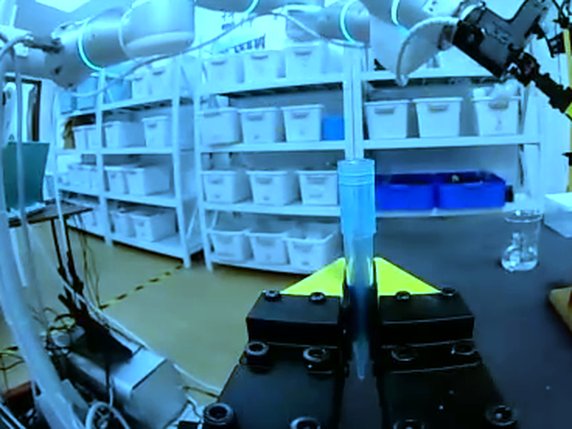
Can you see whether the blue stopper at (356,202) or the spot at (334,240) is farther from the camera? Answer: The spot at (334,240)
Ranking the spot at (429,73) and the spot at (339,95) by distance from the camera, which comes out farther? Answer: The spot at (339,95)
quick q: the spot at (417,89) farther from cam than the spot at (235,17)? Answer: No
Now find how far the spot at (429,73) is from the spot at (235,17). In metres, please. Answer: 1.93 m
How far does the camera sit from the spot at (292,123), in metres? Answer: 2.10 m
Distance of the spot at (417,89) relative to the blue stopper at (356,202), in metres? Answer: 2.32 m
